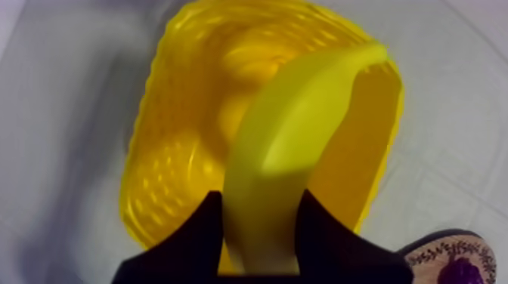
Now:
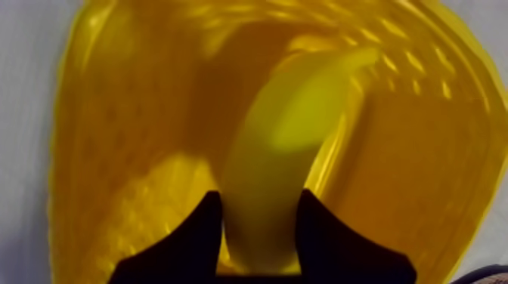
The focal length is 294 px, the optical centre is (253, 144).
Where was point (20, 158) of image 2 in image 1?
[74, 134]
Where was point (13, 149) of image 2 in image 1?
[68, 127]
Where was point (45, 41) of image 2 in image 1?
[105, 49]
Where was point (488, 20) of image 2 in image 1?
[419, 34]
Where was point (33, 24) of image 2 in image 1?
[95, 36]
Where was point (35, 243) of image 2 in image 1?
[74, 206]
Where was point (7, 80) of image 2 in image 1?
[69, 75]
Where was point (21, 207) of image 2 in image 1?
[67, 175]
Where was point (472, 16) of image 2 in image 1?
[404, 32]
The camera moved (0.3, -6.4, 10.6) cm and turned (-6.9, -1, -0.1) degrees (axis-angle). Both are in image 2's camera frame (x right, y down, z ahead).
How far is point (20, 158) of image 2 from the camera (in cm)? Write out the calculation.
Match in image 1: (74, 134)
Lens distortion: too large to triangulate
Depth ≈ 21.5 cm
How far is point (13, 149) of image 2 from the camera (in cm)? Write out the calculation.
Match in image 1: (68, 127)
Lens distortion: too large to triangulate
Depth ≈ 21.3 cm
